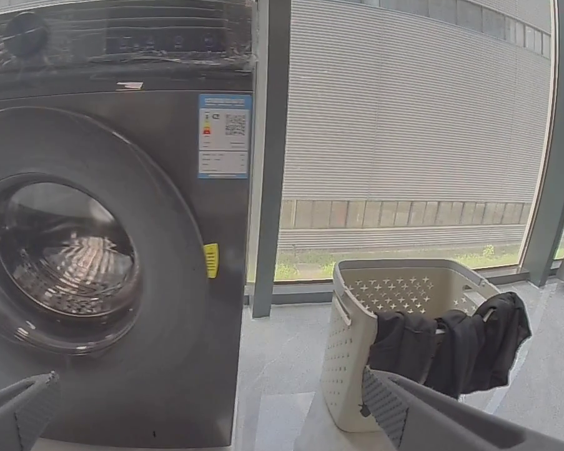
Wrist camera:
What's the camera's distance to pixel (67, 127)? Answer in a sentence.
Measured from the camera, pixel (67, 127) is 0.340 metres away.
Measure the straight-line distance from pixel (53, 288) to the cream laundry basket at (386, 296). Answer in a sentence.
From pixel (53, 288) to the cream laundry basket at (386, 296) it is 0.795 metres.
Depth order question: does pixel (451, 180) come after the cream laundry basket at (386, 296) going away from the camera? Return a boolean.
True
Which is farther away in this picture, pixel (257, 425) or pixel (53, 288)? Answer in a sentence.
Given pixel (257, 425) and pixel (53, 288), the farther one from the lens is pixel (257, 425).
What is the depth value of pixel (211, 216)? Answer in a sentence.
From the lens, pixel (211, 216) is about 0.435 metres away.
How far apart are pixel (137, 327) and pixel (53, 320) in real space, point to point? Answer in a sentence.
The estimated distance from pixel (53, 320) to pixel (137, 327) is 0.182 metres.
